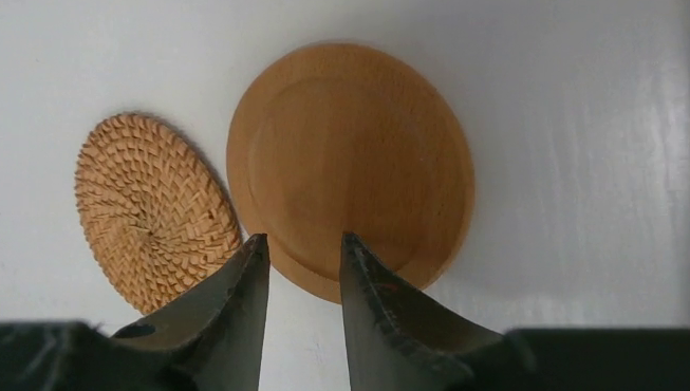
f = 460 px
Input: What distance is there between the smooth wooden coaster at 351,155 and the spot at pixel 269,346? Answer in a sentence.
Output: My estimate is 101 mm.
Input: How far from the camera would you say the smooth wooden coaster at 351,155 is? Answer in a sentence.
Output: It's roughly 146 mm from the lens.
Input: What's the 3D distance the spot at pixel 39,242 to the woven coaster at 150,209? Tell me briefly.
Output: Close to 127 mm.
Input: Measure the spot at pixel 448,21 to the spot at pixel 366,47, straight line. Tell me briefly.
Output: Looks like 24 mm.
